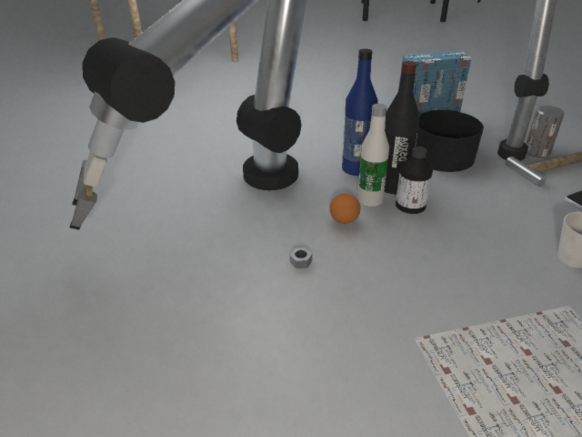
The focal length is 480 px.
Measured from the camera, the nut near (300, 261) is 93.5 cm away.
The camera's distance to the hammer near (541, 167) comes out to 120.4 cm.
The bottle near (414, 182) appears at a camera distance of 103.9 cm.
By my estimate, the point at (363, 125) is 113.9 cm from the camera.
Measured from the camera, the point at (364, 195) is 110.3 cm away.
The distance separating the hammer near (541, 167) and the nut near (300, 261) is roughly 69.6 cm.
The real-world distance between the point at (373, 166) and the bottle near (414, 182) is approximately 9.4 cm.
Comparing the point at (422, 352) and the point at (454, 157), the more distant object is the point at (454, 157).
